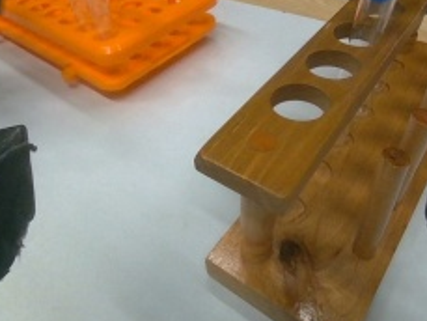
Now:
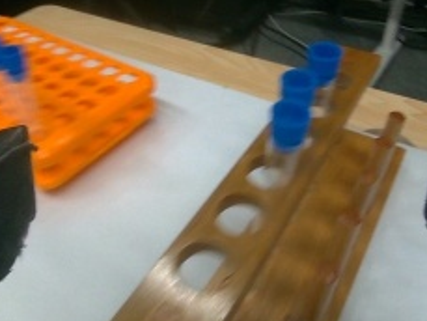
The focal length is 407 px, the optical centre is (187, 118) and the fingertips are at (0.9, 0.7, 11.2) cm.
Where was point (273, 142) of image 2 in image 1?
out of view
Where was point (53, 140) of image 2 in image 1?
[117, 41]
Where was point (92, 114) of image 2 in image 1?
[157, 18]
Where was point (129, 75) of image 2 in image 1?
out of view
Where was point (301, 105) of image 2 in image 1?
out of view
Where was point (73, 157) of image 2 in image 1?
[136, 62]
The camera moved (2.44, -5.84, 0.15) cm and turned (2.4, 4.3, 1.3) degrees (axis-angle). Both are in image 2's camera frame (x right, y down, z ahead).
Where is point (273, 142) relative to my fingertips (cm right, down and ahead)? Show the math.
Match in image 1: out of view, so can't triangulate
Depth ≈ 17.3 cm
Right of the camera = (x − centre x) × depth ÷ focal length = (273 − 187) × 17.3 ÷ 407 = 3.7 cm
Down from the camera = (y − centre y) × depth ÷ focal length = (142 − 118) × 17.3 ÷ 407 = 1.0 cm
From the fingertips = (right, down, depth) − fingertips = (3.7, 1.0, 17.3) − (0.9, 0.7, 11.2) = (2.8, 0.3, 6.1) cm
Would closing now pinch that exact spot? no
